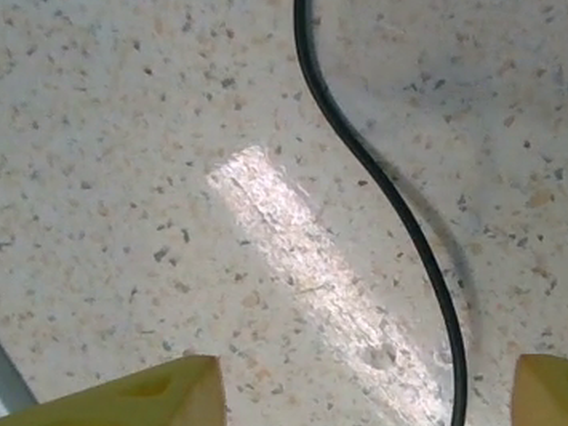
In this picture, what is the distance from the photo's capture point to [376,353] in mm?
164

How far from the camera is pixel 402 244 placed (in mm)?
157

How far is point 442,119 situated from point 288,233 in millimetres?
51

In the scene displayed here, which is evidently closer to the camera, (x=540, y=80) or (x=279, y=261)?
(x=540, y=80)

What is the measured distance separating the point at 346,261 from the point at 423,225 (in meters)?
0.023

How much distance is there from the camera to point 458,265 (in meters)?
0.152

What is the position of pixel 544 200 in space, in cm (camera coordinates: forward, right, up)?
(14.2, 6.1, 0.3)

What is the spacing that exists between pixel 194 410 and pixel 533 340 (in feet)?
0.311

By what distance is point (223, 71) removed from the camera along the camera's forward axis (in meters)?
0.170

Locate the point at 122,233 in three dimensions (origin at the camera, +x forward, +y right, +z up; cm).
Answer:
(19.0, -4.6, -0.5)

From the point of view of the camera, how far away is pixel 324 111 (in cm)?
15.8

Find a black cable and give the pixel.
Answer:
(370,165)

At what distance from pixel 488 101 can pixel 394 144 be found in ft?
0.083

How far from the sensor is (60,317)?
203 millimetres

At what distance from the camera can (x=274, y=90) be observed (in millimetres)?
165

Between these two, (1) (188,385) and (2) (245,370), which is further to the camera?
(2) (245,370)

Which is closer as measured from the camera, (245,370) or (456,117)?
(456,117)

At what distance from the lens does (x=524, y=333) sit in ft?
0.486
